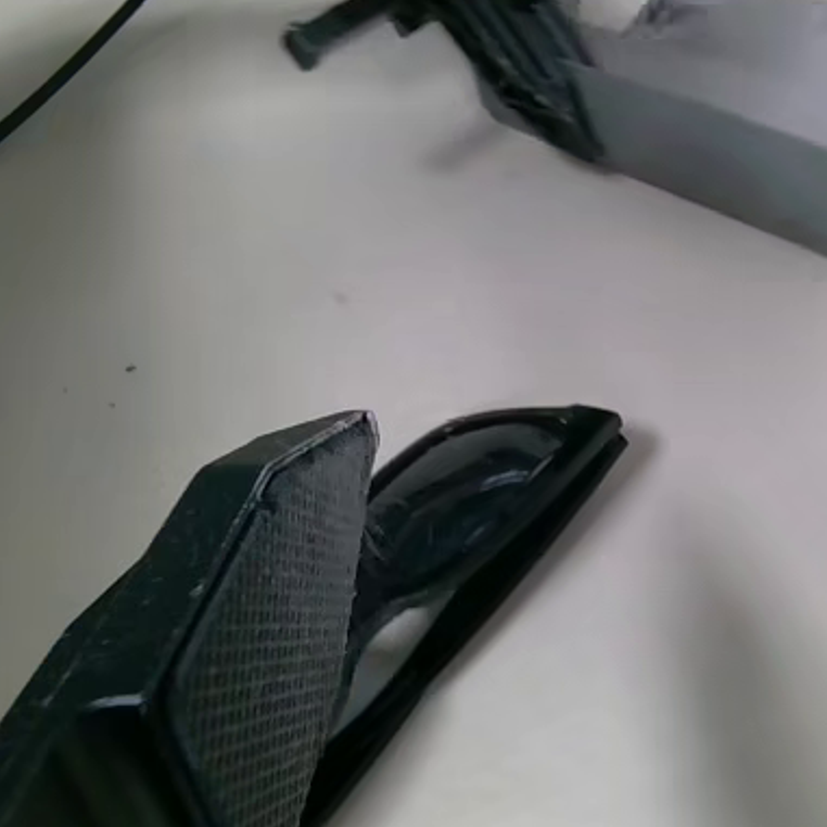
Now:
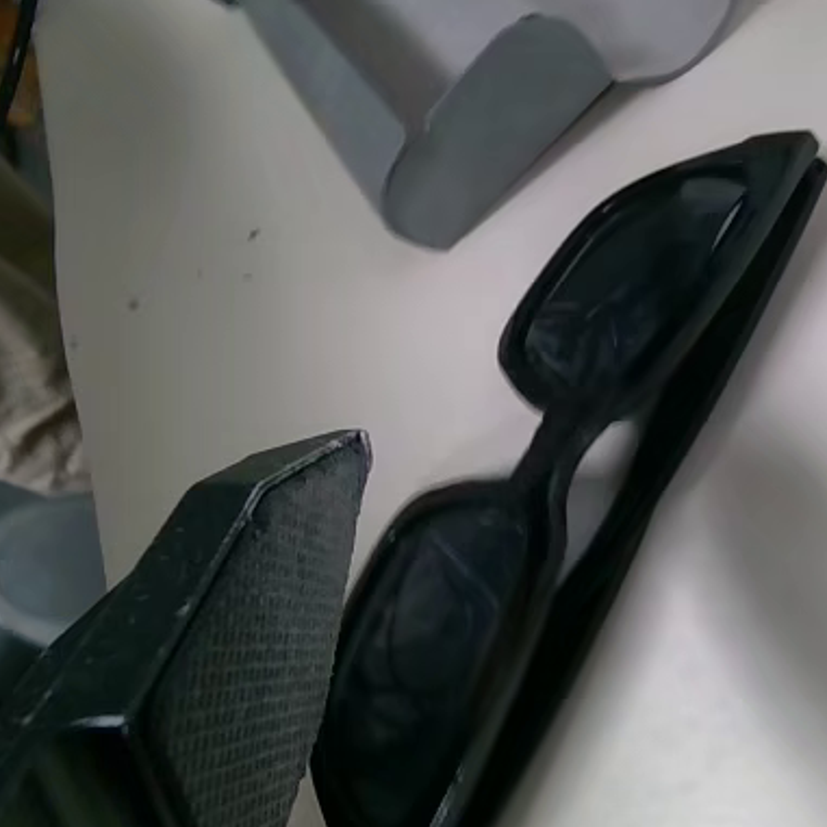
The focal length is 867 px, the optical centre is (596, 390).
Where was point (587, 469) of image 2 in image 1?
[379, 644]
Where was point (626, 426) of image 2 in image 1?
[418, 614]
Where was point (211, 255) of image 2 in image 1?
[84, 375]
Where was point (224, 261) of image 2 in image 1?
[95, 384]
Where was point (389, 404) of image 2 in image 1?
hidden
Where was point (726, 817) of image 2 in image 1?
out of view
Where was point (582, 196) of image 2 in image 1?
[433, 414]
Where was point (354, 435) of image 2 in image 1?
on the gripper
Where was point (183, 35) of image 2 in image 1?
[120, 178]
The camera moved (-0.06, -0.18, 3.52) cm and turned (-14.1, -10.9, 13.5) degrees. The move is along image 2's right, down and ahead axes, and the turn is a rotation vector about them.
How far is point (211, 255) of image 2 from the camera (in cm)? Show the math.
In image 1: (84, 375)
Lens distortion: small
Without the rotation = (84, 375) rotated by (14.1, 10.9, -13.5) degrees = (264, 264)
Shift in x = 264 - 211 = 53 px
Pixels from centre = 264 - 596 = -332 px
Depth = (focal length * move right - pixels from centre * move ahead) / shift = (867 * (-0.06) - (-332) * 3.52) / 53 = (-52.02 - (-1168.64)) / 53 = 1116.62 / 53 = 21.1 cm
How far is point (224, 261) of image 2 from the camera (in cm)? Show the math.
In image 1: (95, 384)
Lens distortion: small
Without the rotation = (95, 384) rotated by (14.1, 10.9, -13.5) degrees = (276, 270)
Shift in x = 276 - 224 = 52 px
Pixels from centre = 276 - 596 = -320 px
Depth = (focal length * move right - pixels from centre * move ahead) / shift = (867 * (-0.06) - (-320) * 3.52) / 52 = (-52.02 - (-1126.4)) / 52 = 1074.38 / 52 = 20.7 cm
